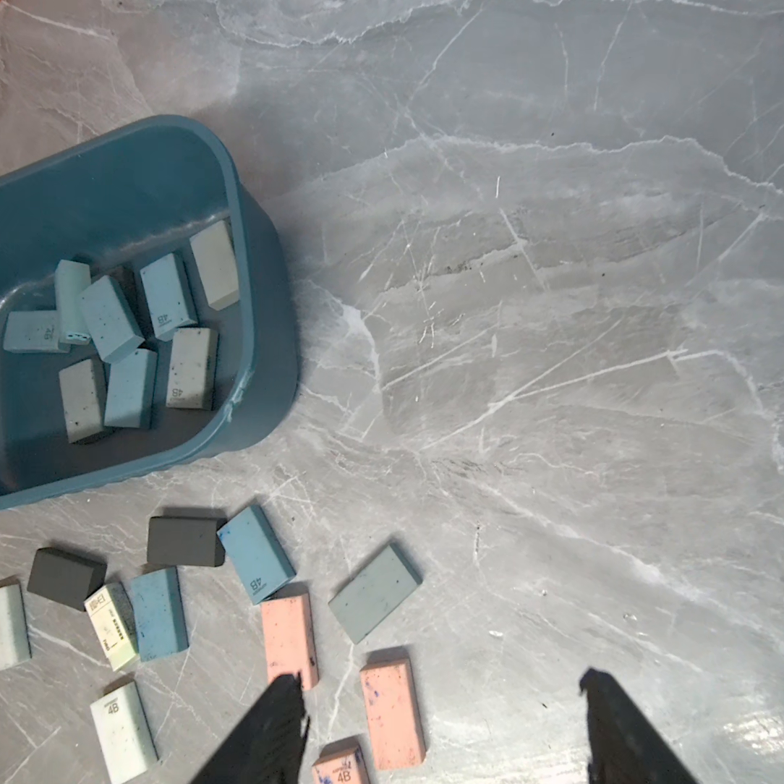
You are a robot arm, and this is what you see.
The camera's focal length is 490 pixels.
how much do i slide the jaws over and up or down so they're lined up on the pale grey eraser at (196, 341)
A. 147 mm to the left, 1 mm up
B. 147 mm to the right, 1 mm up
A
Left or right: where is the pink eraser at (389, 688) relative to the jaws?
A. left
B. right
A
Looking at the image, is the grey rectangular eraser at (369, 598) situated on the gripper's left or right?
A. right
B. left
B
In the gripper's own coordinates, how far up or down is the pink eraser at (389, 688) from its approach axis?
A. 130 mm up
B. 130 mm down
B
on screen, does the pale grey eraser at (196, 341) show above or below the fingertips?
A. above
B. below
A
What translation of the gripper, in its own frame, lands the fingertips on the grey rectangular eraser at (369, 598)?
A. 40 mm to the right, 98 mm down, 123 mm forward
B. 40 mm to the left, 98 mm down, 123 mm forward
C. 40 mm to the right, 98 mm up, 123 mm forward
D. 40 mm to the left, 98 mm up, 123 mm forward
B
